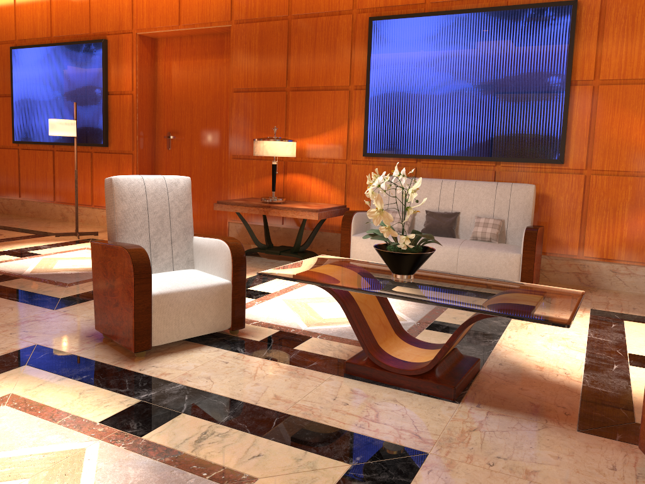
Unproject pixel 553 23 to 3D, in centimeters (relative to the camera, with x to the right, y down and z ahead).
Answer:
(210, -178, 507)

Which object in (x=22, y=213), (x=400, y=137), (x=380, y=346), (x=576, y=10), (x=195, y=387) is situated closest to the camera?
(x=195, y=387)

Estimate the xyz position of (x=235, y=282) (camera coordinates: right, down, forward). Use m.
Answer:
(-0.53, 0.38, 3.40)

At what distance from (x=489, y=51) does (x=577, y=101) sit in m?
0.94

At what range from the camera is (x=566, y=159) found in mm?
5160

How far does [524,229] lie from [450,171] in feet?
3.20

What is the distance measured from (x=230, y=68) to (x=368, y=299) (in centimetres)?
456

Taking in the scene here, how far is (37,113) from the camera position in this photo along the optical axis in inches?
327

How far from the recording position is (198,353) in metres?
3.13

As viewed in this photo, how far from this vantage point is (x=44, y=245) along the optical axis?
631 centimetres

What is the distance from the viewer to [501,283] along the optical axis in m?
2.96

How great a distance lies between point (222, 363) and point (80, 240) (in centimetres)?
446

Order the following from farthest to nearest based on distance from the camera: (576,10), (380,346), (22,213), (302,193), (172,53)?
1. (22,213)
2. (172,53)
3. (302,193)
4. (576,10)
5. (380,346)

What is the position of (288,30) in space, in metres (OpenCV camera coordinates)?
(-0.38, -2.16, 6.38)

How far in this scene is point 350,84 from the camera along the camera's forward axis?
240 inches

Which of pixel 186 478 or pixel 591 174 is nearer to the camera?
pixel 186 478

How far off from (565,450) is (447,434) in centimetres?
46

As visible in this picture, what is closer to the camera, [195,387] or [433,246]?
[195,387]

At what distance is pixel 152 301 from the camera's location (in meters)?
3.03

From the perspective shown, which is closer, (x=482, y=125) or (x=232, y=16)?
(x=482, y=125)

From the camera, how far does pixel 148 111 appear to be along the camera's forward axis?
303 inches

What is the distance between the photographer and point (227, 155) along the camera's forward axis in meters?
7.34

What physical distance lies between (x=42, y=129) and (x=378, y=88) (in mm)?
5336
